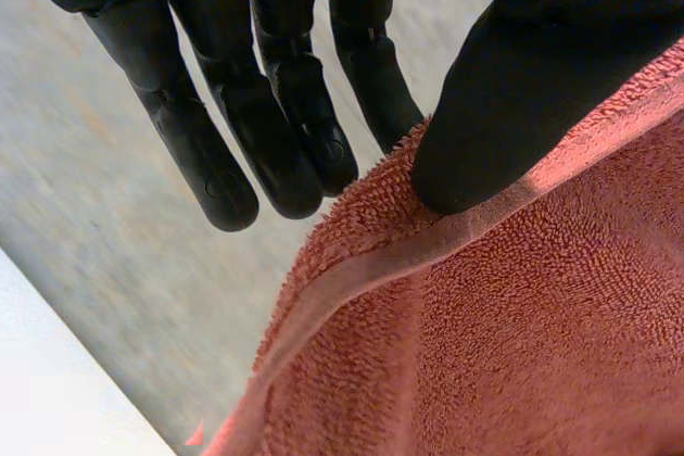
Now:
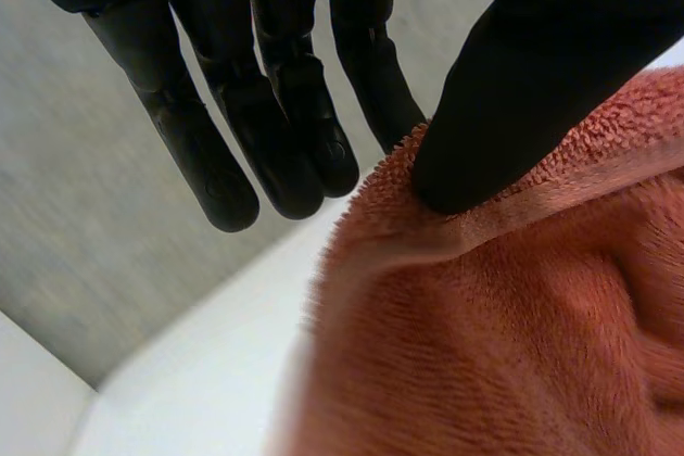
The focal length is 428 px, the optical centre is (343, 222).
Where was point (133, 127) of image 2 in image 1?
[263, 278]
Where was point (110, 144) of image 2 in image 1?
[245, 293]
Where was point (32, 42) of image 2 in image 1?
[196, 221]
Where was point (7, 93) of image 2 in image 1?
[176, 259]
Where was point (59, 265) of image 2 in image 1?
[201, 392]
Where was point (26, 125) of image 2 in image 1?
[187, 281]
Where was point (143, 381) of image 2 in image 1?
out of view
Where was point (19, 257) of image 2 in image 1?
[172, 386]
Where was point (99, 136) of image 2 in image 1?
[238, 286]
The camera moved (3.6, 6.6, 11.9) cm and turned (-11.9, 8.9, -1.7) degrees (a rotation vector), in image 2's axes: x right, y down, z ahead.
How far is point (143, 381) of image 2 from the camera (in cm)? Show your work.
Same point in image 1: out of view, so can't triangulate
Depth ≈ 49.9 cm
